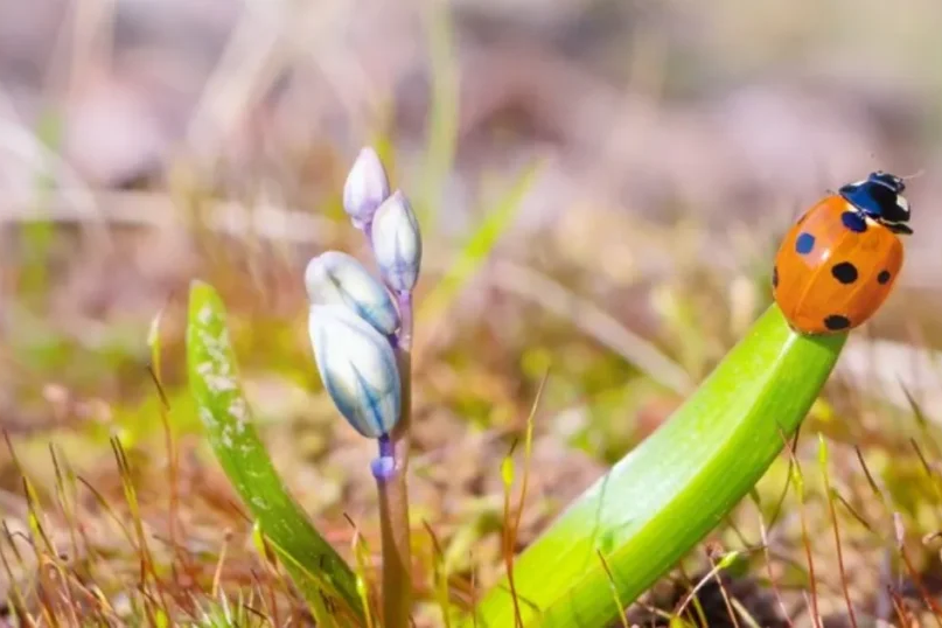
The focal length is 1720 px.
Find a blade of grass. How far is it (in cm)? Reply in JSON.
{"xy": [668, 485], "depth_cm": 8.6}
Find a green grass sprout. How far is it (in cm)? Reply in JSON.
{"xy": [258, 467], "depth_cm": 8.6}
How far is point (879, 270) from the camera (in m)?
0.082
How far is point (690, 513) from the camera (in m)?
0.085
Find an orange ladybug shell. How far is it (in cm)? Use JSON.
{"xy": [835, 269], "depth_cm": 8.2}
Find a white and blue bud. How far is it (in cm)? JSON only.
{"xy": [356, 369], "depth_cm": 8.1}
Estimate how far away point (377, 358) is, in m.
0.081
